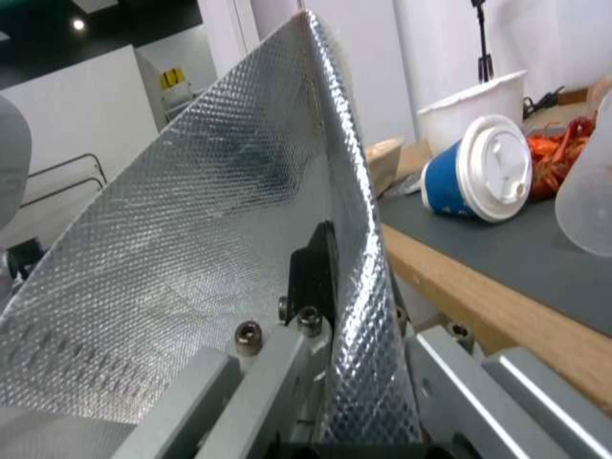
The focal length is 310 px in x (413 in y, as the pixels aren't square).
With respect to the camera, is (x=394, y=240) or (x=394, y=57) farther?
(x=394, y=57)

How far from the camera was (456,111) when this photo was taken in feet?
2.02

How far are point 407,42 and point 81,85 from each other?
2768 mm

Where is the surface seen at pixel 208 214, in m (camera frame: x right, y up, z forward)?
(-0.051, 0.007, 0.159)

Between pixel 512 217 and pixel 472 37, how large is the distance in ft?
2.83

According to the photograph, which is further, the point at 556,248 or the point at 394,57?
the point at 394,57

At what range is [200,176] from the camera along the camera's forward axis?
15.2cm

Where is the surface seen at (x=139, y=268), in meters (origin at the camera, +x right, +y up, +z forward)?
(-0.082, -0.014, 0.151)

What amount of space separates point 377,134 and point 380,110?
3.07 inches

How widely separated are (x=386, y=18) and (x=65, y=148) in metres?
2.83

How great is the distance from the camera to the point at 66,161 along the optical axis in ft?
8.81

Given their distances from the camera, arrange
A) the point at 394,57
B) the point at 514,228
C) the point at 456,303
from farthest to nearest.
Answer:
the point at 394,57, the point at 514,228, the point at 456,303

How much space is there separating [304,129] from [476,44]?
3.538 ft

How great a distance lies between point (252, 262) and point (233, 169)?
0.04 meters

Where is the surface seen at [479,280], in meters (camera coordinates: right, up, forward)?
(0.146, -0.031, 0.260)

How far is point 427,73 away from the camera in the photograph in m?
1.25

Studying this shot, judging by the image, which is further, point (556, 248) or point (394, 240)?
point (394, 240)

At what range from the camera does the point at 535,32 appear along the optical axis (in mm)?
791

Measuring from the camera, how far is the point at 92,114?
2.75 metres

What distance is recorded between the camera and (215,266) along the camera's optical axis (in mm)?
165

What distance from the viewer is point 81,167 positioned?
270.4 cm

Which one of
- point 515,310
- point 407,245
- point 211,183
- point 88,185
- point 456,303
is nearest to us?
point 211,183

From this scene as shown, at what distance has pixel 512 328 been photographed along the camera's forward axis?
20.1 cm
